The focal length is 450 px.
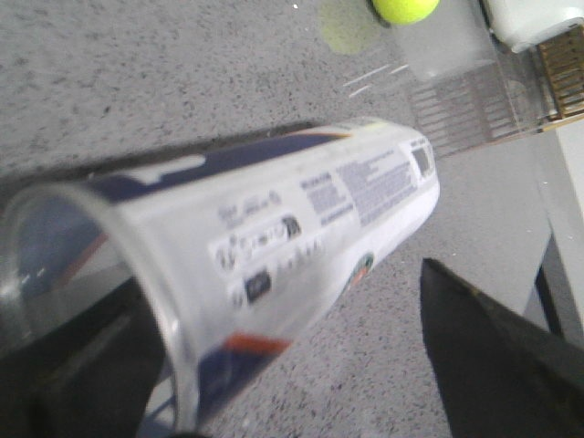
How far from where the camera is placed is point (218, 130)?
227 mm

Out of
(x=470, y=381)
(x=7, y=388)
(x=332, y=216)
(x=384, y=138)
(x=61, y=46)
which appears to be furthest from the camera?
(x=384, y=138)

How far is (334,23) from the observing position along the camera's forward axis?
0.350m

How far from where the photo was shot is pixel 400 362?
0.998ft

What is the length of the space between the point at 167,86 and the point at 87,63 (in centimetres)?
3.7

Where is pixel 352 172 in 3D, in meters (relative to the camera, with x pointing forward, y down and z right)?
(0.175, -0.010, 0.023)

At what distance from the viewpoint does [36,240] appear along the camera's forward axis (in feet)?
0.454

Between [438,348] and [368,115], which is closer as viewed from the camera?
[438,348]

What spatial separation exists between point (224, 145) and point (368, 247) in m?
0.096

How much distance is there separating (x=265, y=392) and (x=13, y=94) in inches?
6.35

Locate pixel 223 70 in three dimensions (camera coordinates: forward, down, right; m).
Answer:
(0.241, -0.069, -0.037)

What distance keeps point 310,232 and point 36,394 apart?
0.299ft

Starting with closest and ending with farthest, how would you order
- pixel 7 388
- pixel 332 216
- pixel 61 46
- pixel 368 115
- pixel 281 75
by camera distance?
pixel 7 388, pixel 332 216, pixel 61 46, pixel 281 75, pixel 368 115

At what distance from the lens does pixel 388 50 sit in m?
0.416

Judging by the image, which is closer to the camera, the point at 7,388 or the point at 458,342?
the point at 7,388

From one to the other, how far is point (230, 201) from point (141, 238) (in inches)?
1.18

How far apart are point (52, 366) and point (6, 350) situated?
8.0 cm

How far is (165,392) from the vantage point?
112 mm

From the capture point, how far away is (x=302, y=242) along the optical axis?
0.456 ft

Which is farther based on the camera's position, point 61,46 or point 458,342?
point 61,46

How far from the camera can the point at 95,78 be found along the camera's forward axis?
0.183 meters

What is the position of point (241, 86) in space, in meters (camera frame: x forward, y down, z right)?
(0.249, -0.063, -0.029)

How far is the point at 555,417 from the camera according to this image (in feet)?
0.221
